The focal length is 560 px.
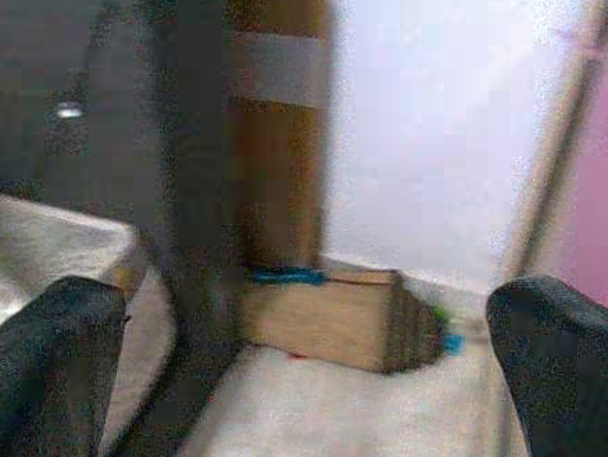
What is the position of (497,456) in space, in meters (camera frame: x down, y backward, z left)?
(0.352, -0.868, -0.298)

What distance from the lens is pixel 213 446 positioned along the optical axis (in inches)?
34.57

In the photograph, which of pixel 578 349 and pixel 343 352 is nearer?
pixel 578 349

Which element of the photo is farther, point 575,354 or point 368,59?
point 368,59

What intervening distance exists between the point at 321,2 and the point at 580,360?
93.9 cm

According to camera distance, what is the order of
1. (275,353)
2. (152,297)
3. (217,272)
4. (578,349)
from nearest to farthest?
(578,349) → (152,297) → (217,272) → (275,353)

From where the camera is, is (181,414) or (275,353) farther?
(275,353)

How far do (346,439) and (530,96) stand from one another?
0.63m

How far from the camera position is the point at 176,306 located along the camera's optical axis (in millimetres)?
791

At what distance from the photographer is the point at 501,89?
3.097 ft

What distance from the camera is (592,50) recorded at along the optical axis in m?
0.83

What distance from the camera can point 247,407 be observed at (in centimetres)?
93.9

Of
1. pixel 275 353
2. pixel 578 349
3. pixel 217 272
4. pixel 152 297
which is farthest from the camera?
pixel 275 353

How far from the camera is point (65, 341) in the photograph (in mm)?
72

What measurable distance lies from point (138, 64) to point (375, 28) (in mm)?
472

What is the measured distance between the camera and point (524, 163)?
99.1 centimetres

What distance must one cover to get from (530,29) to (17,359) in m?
0.96

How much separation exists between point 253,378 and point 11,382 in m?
0.96

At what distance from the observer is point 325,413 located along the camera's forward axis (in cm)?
94.1

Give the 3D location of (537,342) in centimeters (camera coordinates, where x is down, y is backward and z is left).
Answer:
(1.7, -8.7, -3.6)

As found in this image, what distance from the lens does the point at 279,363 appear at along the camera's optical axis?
1.02m

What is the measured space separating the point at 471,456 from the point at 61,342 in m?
0.94

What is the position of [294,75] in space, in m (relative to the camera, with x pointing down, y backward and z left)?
(-0.260, -0.983, 0.017)
